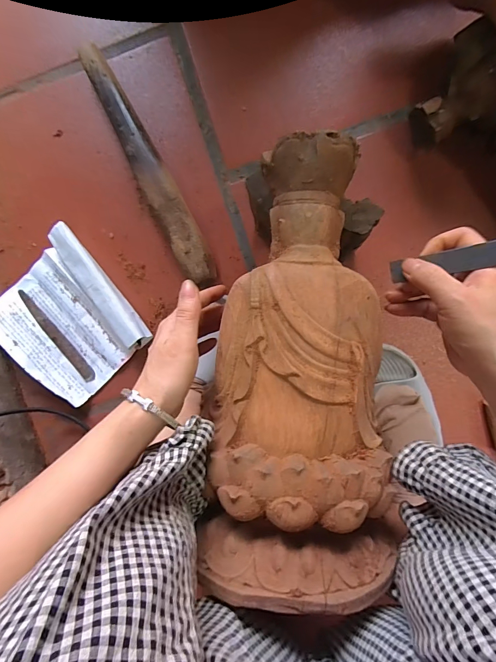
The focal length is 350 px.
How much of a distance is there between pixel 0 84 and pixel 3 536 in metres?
0.692

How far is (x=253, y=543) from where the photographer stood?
11.92 inches

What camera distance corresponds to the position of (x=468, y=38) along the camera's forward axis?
1.347 ft

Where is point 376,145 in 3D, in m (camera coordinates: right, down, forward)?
(0.184, -0.264, 0.495)

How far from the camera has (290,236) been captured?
303mm

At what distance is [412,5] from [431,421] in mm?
580

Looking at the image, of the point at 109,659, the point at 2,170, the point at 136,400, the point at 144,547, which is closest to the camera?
the point at 109,659

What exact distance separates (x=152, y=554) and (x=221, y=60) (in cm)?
64.4

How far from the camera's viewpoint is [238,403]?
0.307 m

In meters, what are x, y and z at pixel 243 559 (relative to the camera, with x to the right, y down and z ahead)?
(-0.004, 0.194, 0.295)

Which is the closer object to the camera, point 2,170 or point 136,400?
point 136,400

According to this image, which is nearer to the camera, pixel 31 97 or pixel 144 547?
pixel 144 547

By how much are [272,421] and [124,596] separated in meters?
0.159

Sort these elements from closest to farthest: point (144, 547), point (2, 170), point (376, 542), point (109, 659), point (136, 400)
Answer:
1. point (109, 659)
2. point (144, 547)
3. point (136, 400)
4. point (376, 542)
5. point (2, 170)

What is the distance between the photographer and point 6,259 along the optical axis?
21.98 inches

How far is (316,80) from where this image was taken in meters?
0.503

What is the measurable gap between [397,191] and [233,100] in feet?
0.925

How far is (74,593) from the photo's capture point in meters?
0.163

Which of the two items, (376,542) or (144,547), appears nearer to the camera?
(144,547)

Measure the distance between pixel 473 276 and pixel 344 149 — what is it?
0.145m

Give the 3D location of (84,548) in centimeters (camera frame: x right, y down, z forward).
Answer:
(-8.4, 11.2, 17.8)

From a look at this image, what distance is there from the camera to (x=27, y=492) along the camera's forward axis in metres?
0.243

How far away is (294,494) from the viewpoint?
0.276 meters
